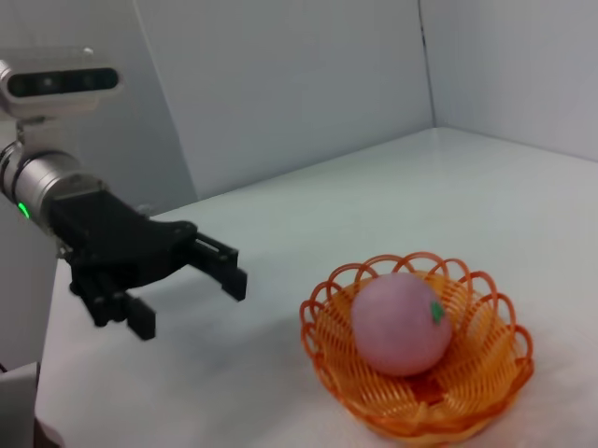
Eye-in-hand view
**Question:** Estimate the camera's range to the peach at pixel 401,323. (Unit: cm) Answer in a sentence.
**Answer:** Relative to the camera, the peach at pixel 401,323 sits at a depth of 33.0cm.

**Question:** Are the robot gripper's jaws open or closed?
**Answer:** The gripper's jaws are open.

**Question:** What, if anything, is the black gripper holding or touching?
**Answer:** The gripper isn't holding or touching anything.

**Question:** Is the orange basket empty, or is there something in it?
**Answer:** It has a round pink object in it.

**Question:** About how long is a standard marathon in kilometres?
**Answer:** About 42 kilometres

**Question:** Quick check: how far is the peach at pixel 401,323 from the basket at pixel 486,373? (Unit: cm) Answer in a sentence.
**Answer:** As the crow flies, the peach at pixel 401,323 to the basket at pixel 486,373 is 5.6cm.

